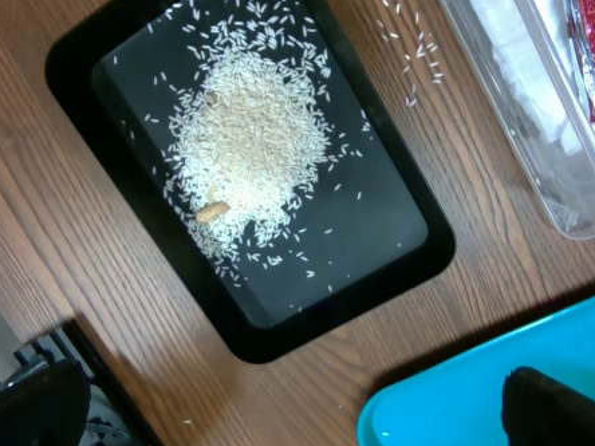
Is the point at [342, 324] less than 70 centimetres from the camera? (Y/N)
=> Y
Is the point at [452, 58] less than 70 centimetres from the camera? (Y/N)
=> Y
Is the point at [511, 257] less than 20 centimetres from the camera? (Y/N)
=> N
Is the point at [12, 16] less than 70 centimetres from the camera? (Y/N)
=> Y
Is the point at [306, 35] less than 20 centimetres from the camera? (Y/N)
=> N
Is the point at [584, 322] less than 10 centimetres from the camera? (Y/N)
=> N
